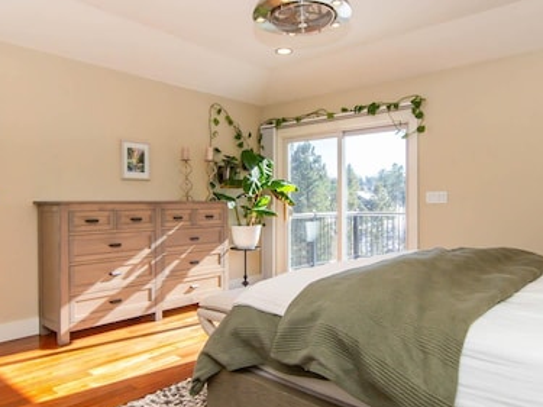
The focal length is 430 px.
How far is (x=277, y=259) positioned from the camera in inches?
208

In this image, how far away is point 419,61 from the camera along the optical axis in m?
3.97

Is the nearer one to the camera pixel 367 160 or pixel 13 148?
pixel 13 148

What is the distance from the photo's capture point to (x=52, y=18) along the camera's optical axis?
3.43 meters

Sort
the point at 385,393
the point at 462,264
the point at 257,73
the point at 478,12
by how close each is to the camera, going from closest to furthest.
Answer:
the point at 385,393 < the point at 462,264 < the point at 478,12 < the point at 257,73

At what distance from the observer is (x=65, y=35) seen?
3614mm

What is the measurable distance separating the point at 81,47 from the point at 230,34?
1.25 m

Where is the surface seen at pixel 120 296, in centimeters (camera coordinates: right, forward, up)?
(-126, 361, -79)

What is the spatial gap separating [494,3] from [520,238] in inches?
71.8

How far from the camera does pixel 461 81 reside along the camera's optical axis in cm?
385

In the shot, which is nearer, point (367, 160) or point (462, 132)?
point (462, 132)

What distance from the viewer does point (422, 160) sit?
407cm

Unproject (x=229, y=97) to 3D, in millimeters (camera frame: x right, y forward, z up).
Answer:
(-476, 5139, 1211)

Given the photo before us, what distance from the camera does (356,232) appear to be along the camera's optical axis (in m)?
4.74

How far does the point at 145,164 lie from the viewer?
433 centimetres

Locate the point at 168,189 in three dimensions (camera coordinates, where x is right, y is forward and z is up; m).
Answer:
(-1.06, 4.53, 0.13)

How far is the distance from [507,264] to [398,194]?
7.15ft

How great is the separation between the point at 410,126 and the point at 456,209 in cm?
92

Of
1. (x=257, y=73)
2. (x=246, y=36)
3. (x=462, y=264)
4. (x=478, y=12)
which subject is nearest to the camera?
(x=462, y=264)

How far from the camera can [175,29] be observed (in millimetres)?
3848

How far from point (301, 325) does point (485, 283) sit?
0.82 metres

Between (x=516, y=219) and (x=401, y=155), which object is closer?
(x=516, y=219)

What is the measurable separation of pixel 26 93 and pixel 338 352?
3408 millimetres
